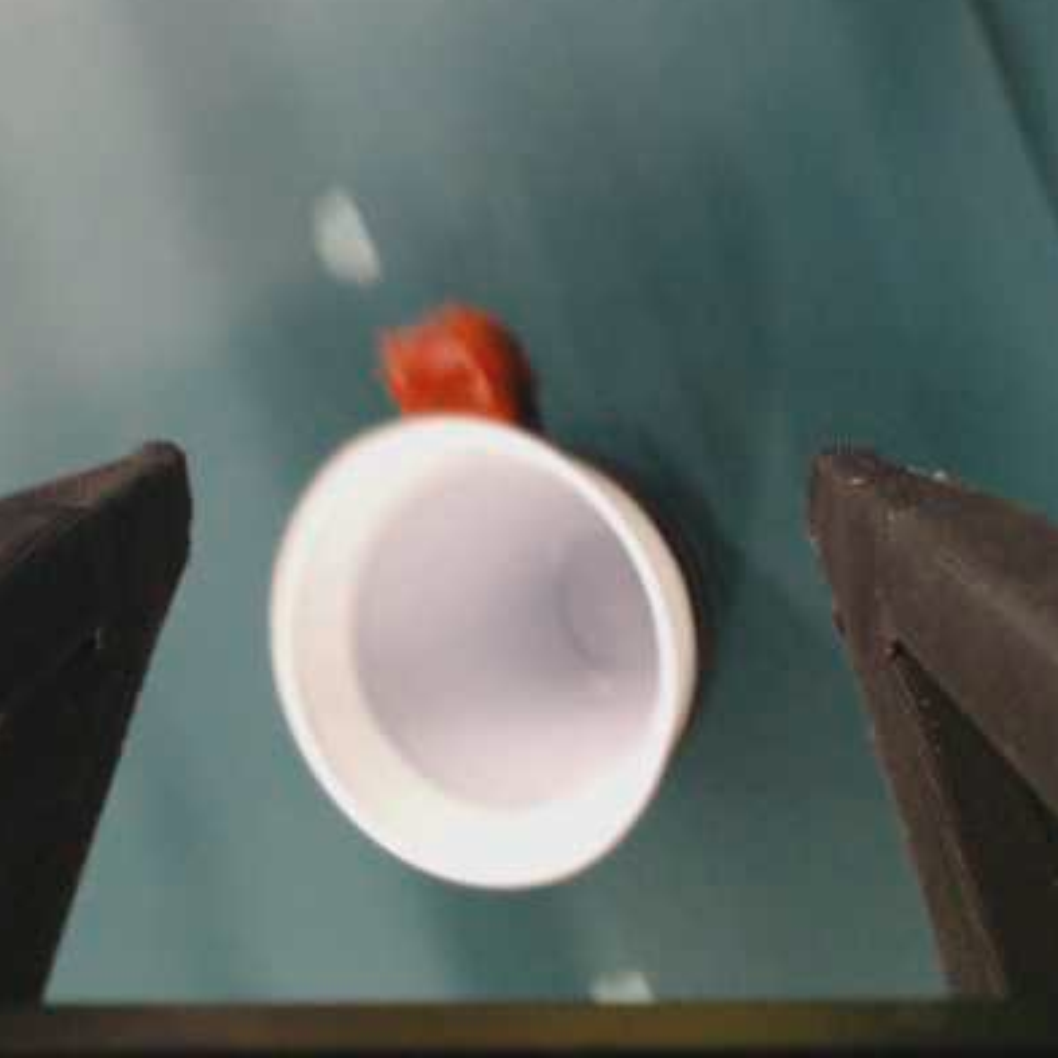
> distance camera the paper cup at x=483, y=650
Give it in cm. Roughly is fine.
About 36 centimeters.
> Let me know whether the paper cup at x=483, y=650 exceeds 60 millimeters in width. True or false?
true
